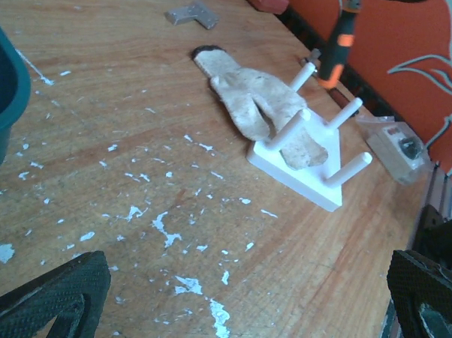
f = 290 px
Right now, the small metal bracket at [196, 11] is 0.43 m from the gripper tips.
